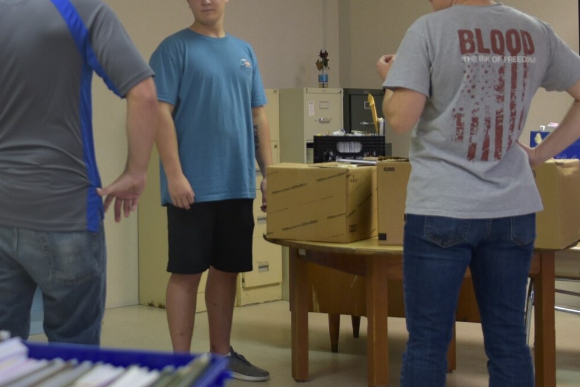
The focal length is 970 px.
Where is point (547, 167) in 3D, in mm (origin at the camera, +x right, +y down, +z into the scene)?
(898, -93, 3545)

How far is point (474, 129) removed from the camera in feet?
8.21

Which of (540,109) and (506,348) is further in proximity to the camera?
(540,109)

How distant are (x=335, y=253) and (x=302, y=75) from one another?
3934 mm

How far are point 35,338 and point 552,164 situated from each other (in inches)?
113

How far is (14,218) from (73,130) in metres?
0.24

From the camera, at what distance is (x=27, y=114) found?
216 centimetres

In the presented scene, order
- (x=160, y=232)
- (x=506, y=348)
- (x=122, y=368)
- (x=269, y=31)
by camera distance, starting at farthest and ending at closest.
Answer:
(x=269, y=31)
(x=160, y=232)
(x=506, y=348)
(x=122, y=368)

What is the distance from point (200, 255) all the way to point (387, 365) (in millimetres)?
836

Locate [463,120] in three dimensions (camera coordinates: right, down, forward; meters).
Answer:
(0.43, -0.18, 2.50)

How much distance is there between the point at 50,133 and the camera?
2.17 m

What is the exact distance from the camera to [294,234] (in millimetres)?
3779

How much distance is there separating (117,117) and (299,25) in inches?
75.4

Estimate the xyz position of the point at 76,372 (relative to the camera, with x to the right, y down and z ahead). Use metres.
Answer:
(-0.22, 0.18, 0.99)

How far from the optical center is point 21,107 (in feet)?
7.06

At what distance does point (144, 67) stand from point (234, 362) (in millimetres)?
2224

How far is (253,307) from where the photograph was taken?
238 inches

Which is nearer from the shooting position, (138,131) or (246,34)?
(138,131)

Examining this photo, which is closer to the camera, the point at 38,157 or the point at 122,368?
the point at 122,368

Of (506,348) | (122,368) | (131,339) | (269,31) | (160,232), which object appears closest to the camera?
(122,368)

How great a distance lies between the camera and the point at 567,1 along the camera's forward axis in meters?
6.53

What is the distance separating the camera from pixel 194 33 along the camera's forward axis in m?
3.86

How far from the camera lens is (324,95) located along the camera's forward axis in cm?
649
